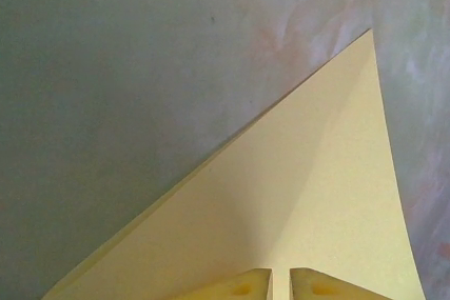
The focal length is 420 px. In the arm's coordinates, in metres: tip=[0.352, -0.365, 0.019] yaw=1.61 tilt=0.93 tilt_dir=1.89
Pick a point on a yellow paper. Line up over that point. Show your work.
Yellow paper: at (299, 192)
Spot straight below the gripper: (263, 254)
Error right in the image: about 0.013 m
Error up in the image: about 0.011 m
Image right, in the arm's axes = (cos(yaw), sin(yaw)) = (cos(1.61), sin(1.61)) = (-0.039, 0.999)
Image up, in the arm's axes = (-sin(yaw), cos(yaw)) = (-0.999, -0.039)
Move = error right * image right + error up * image up = 0.013 * (-0.039, 0.999) + 0.011 * (-0.999, -0.039) = (-0.011, 0.013) m
New position = tip + move = (0.352, -0.365) + (-0.011, 0.013) = (0.341, -0.352) m
Length of the move = sqrt((-0.011)^2 + 0.013^2) = 0.017 m
Lined up before the move (within 0.02 m)? 0.017 < 0.02, so yes
